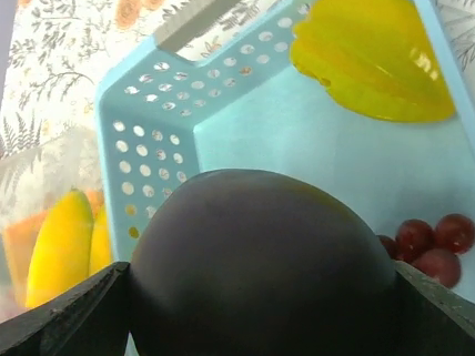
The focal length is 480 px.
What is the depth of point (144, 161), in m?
0.320
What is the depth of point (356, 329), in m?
0.111
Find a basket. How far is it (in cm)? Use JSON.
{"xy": [220, 112], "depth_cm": 35.4}
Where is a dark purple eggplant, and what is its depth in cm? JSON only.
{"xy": [265, 309], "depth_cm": 10.5}
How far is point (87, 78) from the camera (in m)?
0.479
